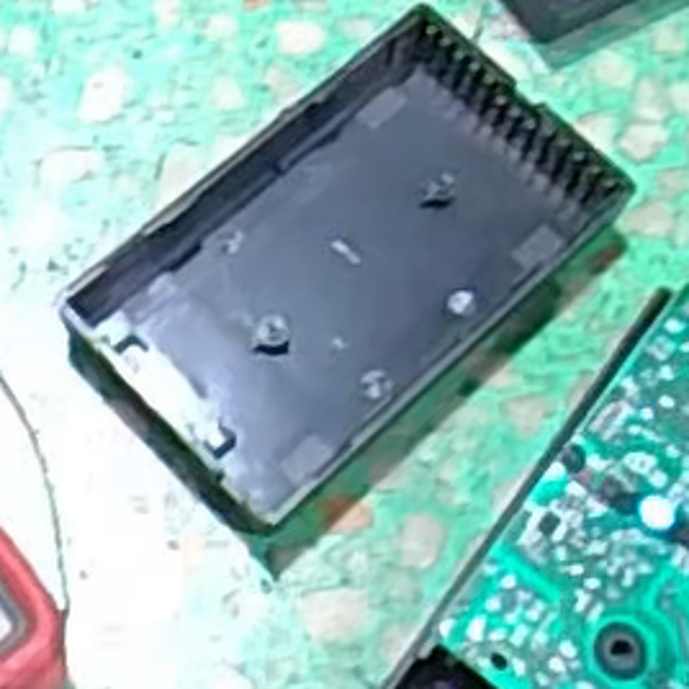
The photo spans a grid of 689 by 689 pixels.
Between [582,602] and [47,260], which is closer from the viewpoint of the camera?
[582,602]

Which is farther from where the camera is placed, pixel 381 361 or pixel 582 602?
pixel 381 361

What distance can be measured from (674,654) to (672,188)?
0.160m

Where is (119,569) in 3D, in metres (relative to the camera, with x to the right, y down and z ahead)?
(-0.062, 0.061, 0.452)

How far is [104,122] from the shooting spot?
0.502m

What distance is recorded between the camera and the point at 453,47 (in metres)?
0.508

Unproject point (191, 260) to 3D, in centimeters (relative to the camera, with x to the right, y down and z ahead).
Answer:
(-4.5, -2.5, 48.1)

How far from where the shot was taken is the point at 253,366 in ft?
1.555

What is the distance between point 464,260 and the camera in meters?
0.496

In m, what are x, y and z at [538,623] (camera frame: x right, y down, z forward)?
(0.047, 0.068, 0.413)

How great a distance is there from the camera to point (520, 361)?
0.486 metres

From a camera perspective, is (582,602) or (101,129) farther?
(101,129)

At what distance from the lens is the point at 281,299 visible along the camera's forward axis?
1.583 ft

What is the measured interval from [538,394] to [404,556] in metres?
0.063

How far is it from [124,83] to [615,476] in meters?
0.196

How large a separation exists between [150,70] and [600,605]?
0.710 ft

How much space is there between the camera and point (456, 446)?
47.5 centimetres

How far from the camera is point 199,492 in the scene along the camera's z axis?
457mm

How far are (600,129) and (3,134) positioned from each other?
18.6cm

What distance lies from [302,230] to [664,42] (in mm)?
142

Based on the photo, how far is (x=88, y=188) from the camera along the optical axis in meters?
0.493
